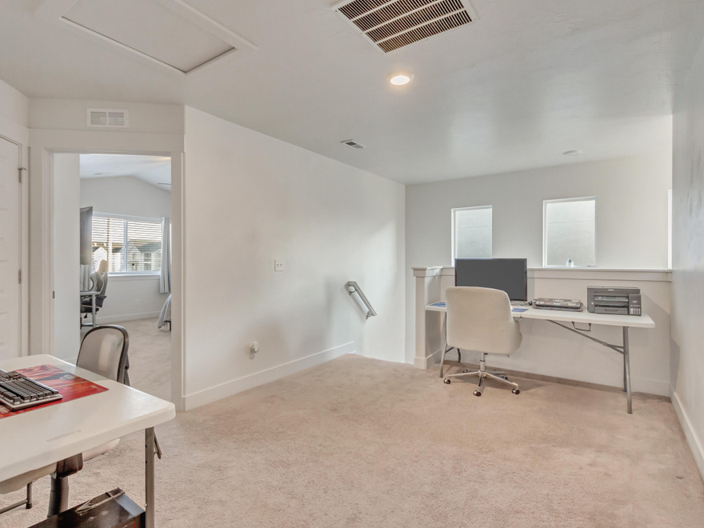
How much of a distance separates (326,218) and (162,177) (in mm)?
4598

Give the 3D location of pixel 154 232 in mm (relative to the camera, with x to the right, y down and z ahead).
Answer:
(-4309, -688, 8382)

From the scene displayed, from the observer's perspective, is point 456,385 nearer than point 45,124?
No

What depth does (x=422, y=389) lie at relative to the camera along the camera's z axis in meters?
3.52

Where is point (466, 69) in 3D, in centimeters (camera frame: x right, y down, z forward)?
(69, -118, 243)

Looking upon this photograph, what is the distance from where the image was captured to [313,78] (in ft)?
8.29

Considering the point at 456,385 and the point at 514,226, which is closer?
the point at 456,385

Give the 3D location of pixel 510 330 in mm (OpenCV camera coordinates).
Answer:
(1291, 548, 3331)

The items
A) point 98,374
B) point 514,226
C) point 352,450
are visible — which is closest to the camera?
point 98,374

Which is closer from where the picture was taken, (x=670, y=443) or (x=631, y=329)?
(x=670, y=443)

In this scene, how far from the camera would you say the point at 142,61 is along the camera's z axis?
224 centimetres

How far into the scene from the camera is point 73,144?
2.77 m

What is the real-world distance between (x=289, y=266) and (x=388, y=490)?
2.37m

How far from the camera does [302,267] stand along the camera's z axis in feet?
13.4

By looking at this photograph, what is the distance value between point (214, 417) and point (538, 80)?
3.18 m

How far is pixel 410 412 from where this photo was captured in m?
2.99

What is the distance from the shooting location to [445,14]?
1.89 m

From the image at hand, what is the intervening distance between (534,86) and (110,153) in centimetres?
306

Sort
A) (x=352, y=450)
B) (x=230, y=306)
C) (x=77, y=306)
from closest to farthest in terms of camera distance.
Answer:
(x=352, y=450), (x=230, y=306), (x=77, y=306)

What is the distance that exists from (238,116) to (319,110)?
670mm

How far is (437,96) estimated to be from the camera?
2824 mm

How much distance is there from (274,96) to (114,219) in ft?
21.2

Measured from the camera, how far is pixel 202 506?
183 cm
